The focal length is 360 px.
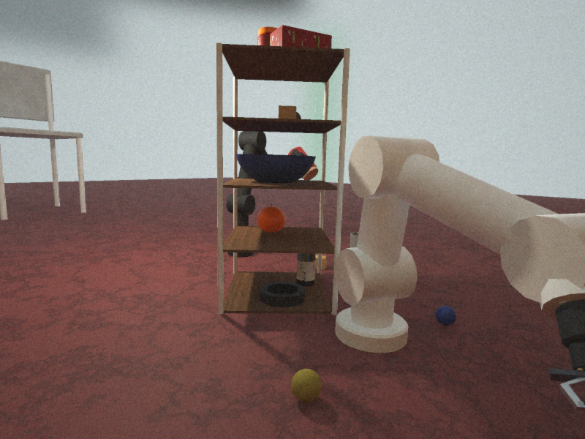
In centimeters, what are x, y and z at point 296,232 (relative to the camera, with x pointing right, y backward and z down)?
(1.1, -97.5, 3.5)

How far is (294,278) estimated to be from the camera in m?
1.018

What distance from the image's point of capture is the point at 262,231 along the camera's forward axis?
972mm

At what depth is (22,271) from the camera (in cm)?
102.8

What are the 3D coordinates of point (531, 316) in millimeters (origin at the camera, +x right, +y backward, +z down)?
(539, -815, 219)

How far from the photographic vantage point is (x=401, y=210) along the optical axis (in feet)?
1.985

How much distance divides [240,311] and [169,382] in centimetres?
26.3

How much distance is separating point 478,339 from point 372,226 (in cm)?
32.3

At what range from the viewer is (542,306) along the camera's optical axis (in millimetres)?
420

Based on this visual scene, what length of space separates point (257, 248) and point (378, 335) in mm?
307

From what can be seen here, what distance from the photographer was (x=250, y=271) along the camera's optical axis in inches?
42.99

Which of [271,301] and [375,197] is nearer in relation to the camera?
[375,197]

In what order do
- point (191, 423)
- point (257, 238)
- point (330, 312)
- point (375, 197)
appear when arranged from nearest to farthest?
1. point (191, 423)
2. point (375, 197)
3. point (330, 312)
4. point (257, 238)

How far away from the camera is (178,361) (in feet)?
1.951

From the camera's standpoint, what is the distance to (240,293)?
89.0cm

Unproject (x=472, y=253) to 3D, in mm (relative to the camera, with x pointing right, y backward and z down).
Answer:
(690, -1387, 131)

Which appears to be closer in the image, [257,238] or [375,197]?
[375,197]

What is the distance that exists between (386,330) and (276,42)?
0.650 metres

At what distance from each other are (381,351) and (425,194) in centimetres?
28.7

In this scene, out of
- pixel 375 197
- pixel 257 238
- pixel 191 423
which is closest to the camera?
pixel 191 423

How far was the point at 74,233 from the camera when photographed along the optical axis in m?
1.561

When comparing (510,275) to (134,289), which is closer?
(510,275)

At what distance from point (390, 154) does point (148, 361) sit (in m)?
0.512
